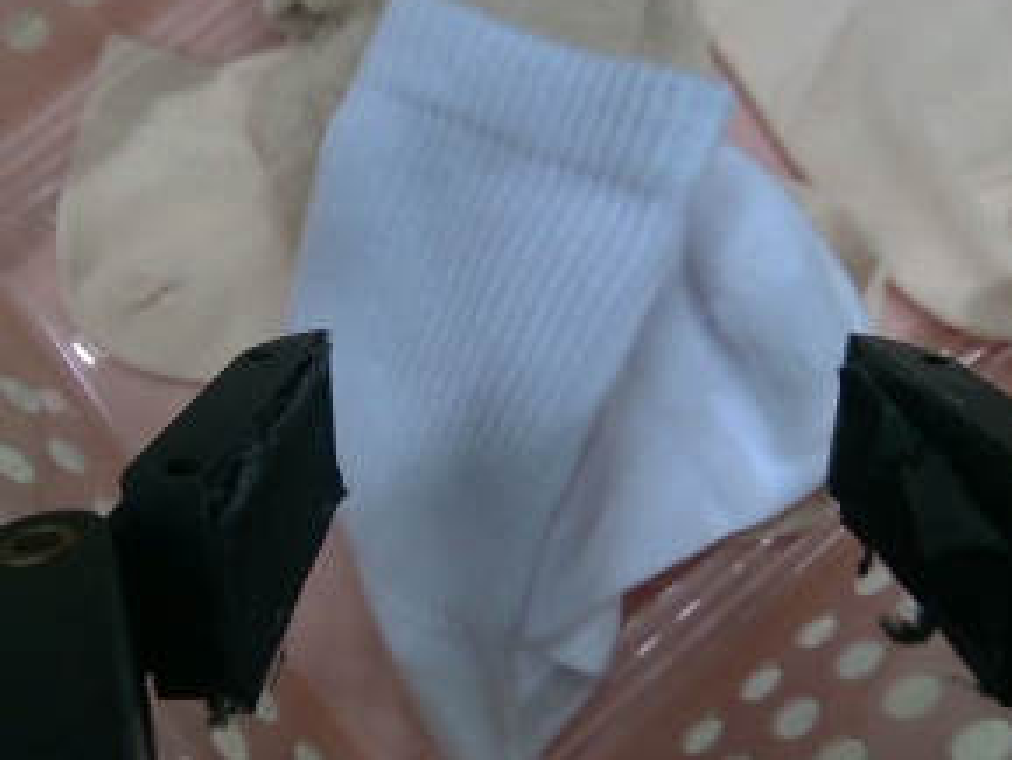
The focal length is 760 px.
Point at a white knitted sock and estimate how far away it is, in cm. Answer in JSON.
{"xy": [520, 148], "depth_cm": 13.3}
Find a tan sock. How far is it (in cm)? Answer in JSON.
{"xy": [957, 110], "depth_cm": 17.4}
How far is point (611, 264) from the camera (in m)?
0.128
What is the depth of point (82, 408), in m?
0.163
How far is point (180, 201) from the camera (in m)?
0.167
